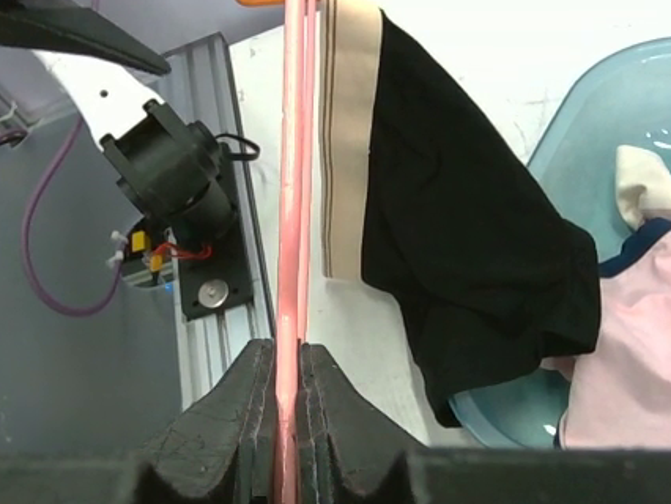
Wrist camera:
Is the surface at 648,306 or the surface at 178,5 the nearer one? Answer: surface at 648,306
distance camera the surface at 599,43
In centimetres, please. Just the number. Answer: 61.1
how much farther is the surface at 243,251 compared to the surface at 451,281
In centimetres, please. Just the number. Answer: 15.9
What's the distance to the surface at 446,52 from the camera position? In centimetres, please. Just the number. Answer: 65.7
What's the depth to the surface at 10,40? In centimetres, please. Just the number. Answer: 27.9
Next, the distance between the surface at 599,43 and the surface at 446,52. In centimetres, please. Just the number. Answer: 14.4
